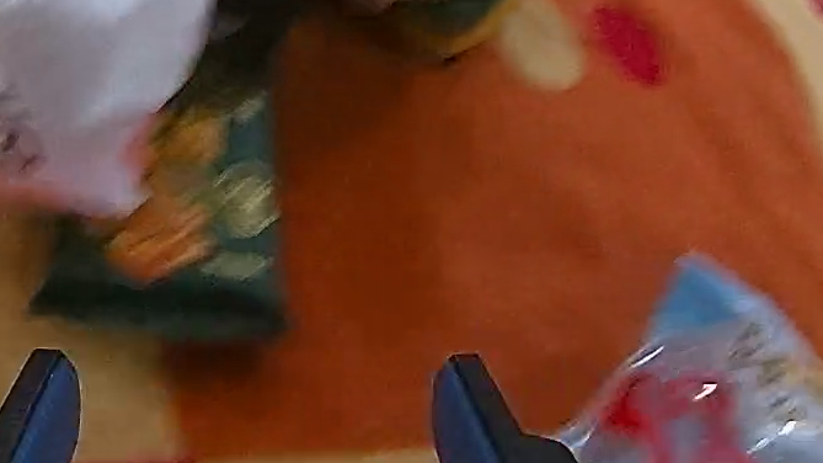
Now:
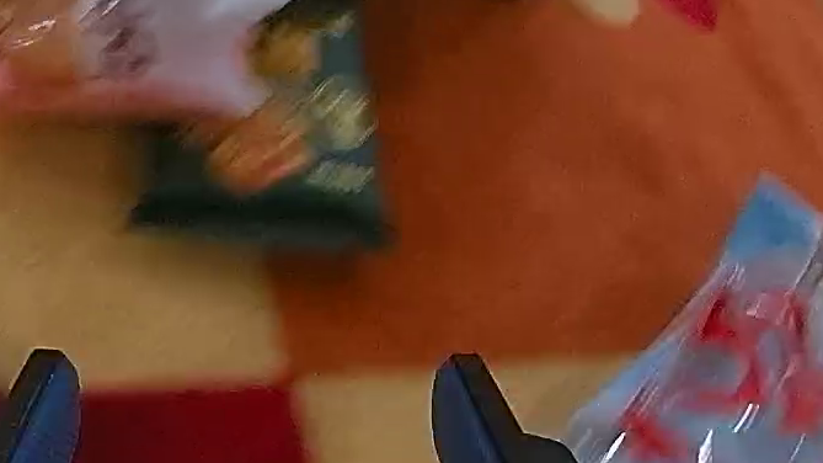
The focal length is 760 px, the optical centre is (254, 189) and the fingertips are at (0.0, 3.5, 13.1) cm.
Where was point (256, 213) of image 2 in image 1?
[152, 301]
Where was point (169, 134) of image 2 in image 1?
[69, 224]
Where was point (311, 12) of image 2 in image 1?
[219, 97]
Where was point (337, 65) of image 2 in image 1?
[243, 150]
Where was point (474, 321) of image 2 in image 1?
[382, 403]
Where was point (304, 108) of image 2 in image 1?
[205, 197]
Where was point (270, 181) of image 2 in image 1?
[165, 271]
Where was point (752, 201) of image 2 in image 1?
[677, 278]
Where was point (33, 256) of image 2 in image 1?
out of view
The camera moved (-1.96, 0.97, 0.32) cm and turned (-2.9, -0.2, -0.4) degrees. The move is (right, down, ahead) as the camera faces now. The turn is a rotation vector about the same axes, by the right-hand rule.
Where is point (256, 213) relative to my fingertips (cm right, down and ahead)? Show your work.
In image 1: (152, 301)
Lens distortion: small
With the camera's turn undone = (152, 301) rotated by (2.9, 0.2, 0.4) degrees = (155, 261)
Disparity in x = 155 − 256 = -101 px
Pixels from centre = 155 − 254 = -99 px
Depth = (focal length × move right − pixels from centre × move ahead) ÷ disparity = (760 × (-1.96) − (-99) × 0.32) ÷ (-101) = (-1489.6 − (-31.68)) ÷ (-101) = -1457.92 ÷ (-101) = 14.4 cm
Right of the camera = (x − centre x) × depth ÷ focal length = (256 − 254) × 14.4 ÷ 760 = 0.0 cm
Down from the camera = (y − centre y) × depth ÷ focal length = (213 − 189) × 14.4 ÷ 760 = 0.5 cm
From the fingertips = (right, down, depth) − fingertips = (0.0, 0.5, 14.4) − (0.0, 3.5, 13.1) = (0.0, -3.0, 1.3) cm
Between the fingers? no
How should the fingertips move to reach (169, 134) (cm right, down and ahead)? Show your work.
In image 1: (69, 224)
Lens distortion: small
With the camera's turn undone = (69, 224) rotated by (2.9, 0.2, 0.4) degrees = (72, 184)
Disparity in x = 72 − 169 = -97 px
Pixels from centre = 72 − 254 = -182 px
Depth = (focal length × move right − pixels from centre × move ahead) ÷ disparity = (760 × (-1.96) − (-182) × 0.32) ÷ (-97) = (-1489.6 − (-58.24)) ÷ (-97) = -1431.36 ÷ (-97) = 14.8 cm
Right of the camera = (x − centre x) × depth ÷ focal length = (169 − 254) × 14.8 ÷ 760 = -1.7 cm
Down from the camera = (y − centre y) × depth ÷ focal length = (134 − 189) × 14.8 ÷ 760 = -1.1 cm
From the fingertips = (right, down, depth) − fingertips = (-1.7, -1.1, 14.8) − (0.0, 3.5, 13.1) = (-1.7, -4.6, 1.7) cm
Between the fingers? no
